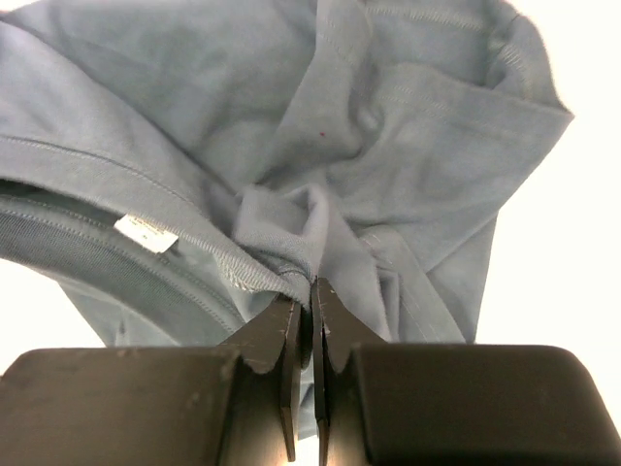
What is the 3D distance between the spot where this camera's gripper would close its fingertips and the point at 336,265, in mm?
31

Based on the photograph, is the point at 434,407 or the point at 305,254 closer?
the point at 434,407

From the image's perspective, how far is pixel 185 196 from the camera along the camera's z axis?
0.177m

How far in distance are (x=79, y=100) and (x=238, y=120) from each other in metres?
0.079

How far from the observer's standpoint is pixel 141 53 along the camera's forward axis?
0.680 feet

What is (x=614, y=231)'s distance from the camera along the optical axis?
21.4cm

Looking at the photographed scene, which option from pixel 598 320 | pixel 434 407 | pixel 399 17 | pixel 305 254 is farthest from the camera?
pixel 598 320

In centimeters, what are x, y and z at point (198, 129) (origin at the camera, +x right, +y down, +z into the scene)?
(-5.8, -5.5, 20.4)

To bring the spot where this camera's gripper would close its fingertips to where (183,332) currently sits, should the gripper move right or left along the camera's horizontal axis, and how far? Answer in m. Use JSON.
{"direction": "left", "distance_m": 0.064}

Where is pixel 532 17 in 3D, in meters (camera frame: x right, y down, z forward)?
(0.119, -0.113, 0.200)

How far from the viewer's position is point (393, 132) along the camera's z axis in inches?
8.14

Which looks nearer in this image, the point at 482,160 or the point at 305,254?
the point at 305,254

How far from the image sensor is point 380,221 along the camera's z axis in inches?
8.39

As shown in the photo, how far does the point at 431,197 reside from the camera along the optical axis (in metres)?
0.210

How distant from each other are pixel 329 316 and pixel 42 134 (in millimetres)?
168

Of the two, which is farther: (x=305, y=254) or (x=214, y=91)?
(x=214, y=91)

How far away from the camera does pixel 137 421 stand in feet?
0.100

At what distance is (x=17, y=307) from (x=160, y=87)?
8.37 inches

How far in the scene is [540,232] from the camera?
22.0 cm

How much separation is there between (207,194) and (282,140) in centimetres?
4.8

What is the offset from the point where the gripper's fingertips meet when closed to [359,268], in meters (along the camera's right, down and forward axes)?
(0.025, -0.003, 0.033)

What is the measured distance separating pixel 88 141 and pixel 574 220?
262mm

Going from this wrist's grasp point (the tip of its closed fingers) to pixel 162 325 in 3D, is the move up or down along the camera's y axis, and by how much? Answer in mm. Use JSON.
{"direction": "down", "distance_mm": 29}

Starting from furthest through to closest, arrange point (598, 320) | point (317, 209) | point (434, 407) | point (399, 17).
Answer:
point (598, 320), point (399, 17), point (317, 209), point (434, 407)

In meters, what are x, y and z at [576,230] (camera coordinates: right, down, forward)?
(0.155, -0.001, 0.217)

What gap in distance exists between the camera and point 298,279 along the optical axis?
0.132 m

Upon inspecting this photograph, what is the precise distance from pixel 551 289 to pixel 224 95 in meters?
0.219
